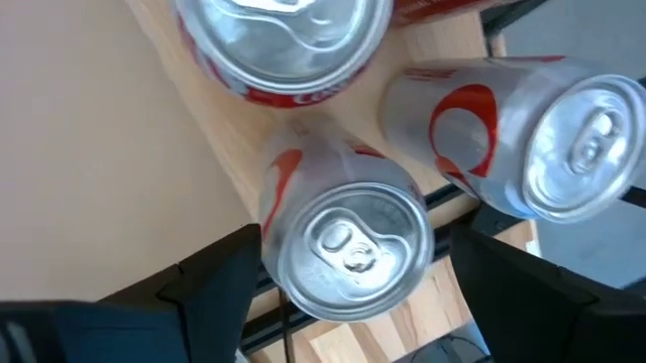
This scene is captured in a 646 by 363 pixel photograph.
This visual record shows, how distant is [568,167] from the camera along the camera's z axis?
11.8cm

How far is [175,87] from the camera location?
0.220 metres

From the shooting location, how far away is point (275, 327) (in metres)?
0.279

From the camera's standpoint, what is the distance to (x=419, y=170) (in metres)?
0.246

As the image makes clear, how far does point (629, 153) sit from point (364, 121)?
141mm

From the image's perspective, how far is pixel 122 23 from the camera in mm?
204

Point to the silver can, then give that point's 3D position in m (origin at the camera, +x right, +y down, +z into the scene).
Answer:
[347, 242], at (0.007, 0.020, 0.112)

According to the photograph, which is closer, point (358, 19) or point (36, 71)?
point (358, 19)

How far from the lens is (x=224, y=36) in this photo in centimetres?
8.4

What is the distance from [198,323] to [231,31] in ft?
0.228

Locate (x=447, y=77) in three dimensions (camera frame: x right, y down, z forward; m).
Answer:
(0.059, -0.051, 0.157)

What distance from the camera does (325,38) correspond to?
0.288 feet

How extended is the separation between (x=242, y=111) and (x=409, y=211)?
160 millimetres

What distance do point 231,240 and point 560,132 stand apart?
115 millimetres

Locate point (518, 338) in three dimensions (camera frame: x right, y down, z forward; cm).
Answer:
(4.4, 3.6, 7.4)

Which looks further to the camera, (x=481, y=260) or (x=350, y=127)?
(x=350, y=127)

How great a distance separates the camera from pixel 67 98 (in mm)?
210

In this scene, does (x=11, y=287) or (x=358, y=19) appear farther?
(x=11, y=287)
